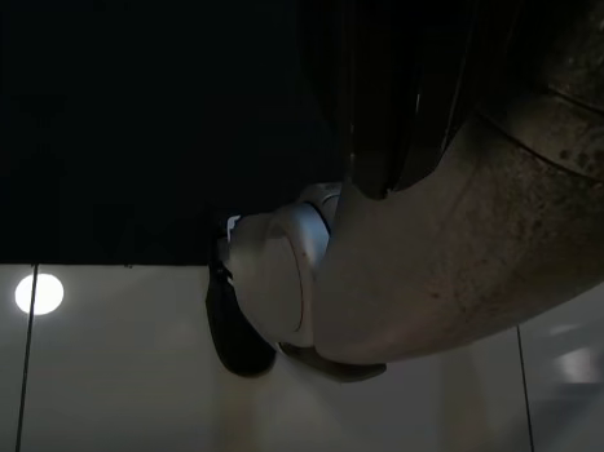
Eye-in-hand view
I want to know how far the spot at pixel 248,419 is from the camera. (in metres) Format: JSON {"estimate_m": 0.536}
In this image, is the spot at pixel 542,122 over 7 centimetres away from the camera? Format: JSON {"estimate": true}
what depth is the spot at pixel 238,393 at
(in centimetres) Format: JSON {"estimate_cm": 54.0}
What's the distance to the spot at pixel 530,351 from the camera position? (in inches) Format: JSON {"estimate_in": 25.4}
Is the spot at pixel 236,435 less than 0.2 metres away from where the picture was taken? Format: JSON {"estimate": false}
